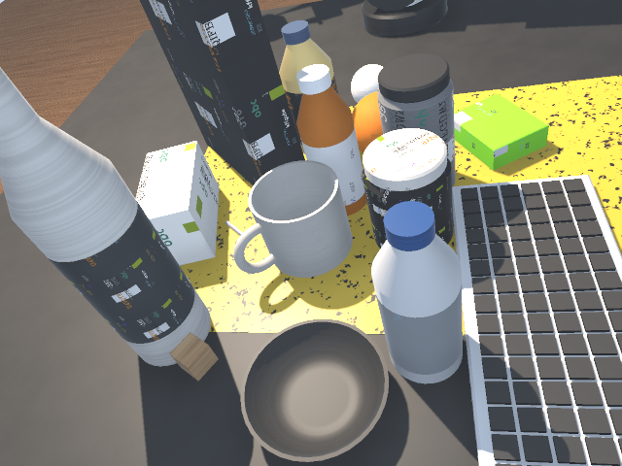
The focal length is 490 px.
(1) Tell me which of the bowl at (314,390) and the box at (499,131) sits nearer to the lens.
Solution: the bowl
(2) What is the depth value of the mug at (301,237)? Roughly is fine.
Solution: 17in
(3) Depth of the spot at pixel (155,87) from the viewer? Roughly is fine.
Solution: 34in
(4) Which one is more distant from the lens: the spot at pixel (195,227) or the jar at (408,178)?
Solution: the spot at pixel (195,227)
(5) Distance between the bowl at (314,390) and the box at (499,131) please
Roughly is fine.
Solution: 13in
(6) For this image, determine the depth of the spot at pixel (26,154). Roughly is fine.
Solution: 12in
